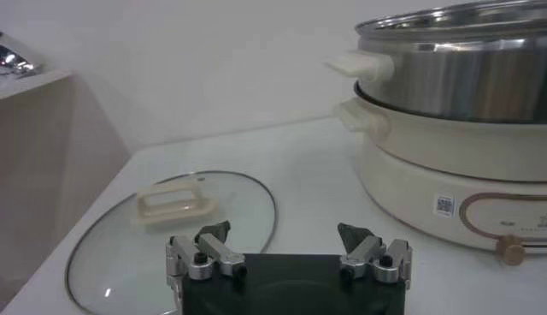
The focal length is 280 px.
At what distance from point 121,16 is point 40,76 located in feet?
0.632

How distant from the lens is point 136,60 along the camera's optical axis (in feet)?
1.995

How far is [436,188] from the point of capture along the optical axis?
288 millimetres

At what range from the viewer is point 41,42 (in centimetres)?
58.3

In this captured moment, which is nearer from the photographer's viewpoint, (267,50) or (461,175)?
(461,175)

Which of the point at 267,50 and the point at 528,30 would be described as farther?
the point at 267,50

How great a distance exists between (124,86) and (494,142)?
0.678m

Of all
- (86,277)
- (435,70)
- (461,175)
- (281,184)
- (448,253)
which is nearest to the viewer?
(435,70)

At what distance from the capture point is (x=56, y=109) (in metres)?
0.652

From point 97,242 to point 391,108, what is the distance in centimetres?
43.2

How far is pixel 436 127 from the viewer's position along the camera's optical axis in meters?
0.260

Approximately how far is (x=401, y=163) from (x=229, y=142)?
0.416m

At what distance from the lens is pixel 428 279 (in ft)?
0.931

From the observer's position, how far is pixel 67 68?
0.609m

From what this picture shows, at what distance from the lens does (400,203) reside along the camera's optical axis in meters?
0.334

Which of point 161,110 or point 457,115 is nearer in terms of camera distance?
point 457,115

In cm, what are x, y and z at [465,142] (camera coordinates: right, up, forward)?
(17.1, 1.5, 25.0)

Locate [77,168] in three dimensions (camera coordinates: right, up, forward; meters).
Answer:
(-0.514, -0.025, 0.725)

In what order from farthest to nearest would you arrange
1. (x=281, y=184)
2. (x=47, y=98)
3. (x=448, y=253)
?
(x=47, y=98) → (x=281, y=184) → (x=448, y=253)

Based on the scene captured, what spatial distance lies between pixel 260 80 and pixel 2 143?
0.650 meters

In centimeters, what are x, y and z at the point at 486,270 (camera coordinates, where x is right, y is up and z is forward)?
(21.4, -11.3, 28.1)

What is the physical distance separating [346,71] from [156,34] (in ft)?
1.559

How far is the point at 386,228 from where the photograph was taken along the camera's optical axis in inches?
13.84
